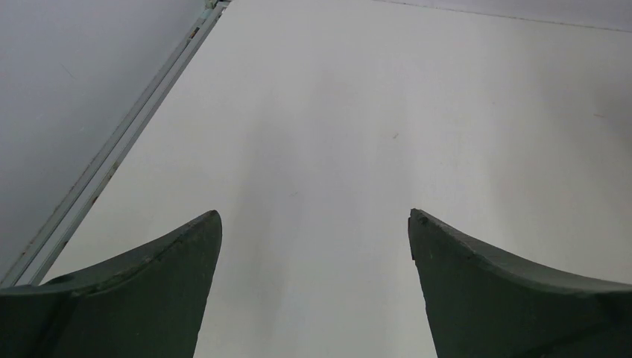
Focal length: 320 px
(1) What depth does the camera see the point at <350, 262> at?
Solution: 23.7 cm
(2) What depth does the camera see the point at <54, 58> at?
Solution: 27.3 cm
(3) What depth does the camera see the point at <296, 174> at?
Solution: 28.1 cm
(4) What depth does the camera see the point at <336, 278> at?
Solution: 23.1 cm
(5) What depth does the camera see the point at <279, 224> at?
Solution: 25.4 cm
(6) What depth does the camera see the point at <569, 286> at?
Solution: 6.1 cm
